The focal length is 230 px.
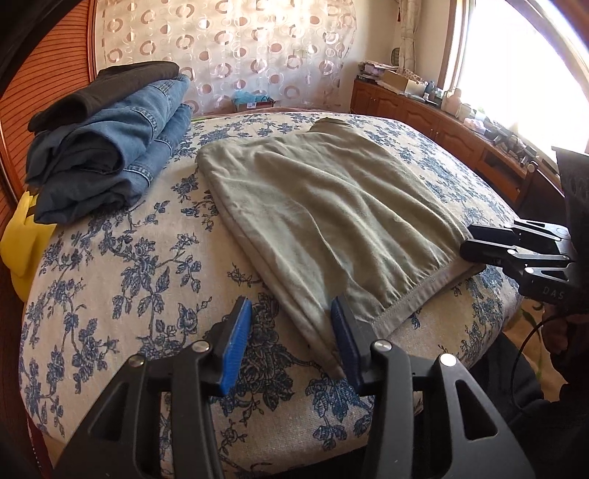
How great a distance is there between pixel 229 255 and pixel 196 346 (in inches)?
3.41

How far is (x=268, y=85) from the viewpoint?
166.9 centimetres

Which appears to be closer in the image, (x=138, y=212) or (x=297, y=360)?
(x=297, y=360)

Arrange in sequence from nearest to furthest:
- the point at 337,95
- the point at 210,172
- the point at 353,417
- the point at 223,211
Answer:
the point at 353,417 < the point at 223,211 < the point at 210,172 < the point at 337,95

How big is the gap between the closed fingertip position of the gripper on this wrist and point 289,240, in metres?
0.04

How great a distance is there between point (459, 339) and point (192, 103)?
2.19m

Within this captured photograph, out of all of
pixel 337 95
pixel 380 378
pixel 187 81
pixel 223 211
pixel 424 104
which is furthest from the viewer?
pixel 337 95

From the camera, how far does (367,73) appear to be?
1.66m

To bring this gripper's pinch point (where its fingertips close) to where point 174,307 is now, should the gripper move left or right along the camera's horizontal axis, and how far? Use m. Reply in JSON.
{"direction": "left", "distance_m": 0.074}

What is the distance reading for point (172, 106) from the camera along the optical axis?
0.753 feet

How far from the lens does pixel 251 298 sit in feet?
0.44

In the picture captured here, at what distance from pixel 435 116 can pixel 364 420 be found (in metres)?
1.70

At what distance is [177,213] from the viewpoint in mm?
180

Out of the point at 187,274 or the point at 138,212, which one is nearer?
the point at 187,274

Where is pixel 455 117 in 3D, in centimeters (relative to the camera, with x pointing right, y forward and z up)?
(117.7, 113.0, 92.1)

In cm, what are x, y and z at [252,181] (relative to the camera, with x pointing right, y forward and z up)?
(-3.8, 20.2, 5.9)

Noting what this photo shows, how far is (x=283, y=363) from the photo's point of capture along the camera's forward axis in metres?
0.11

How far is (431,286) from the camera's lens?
5.36 inches

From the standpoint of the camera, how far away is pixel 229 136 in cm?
30.2

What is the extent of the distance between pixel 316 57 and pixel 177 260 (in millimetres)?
2214

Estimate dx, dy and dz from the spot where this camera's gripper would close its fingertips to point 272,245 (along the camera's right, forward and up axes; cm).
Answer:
(-1.3, 1.7, 3.4)

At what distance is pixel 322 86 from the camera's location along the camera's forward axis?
1761 millimetres

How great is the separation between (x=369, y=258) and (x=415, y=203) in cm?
9.0

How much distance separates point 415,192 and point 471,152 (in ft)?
4.34

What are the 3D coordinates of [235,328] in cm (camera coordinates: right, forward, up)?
(-2.4, 8.9, -3.6)

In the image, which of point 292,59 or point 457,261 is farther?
point 292,59

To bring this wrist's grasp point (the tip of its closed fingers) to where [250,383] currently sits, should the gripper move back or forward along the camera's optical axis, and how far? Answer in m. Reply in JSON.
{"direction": "back", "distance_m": 0.031}
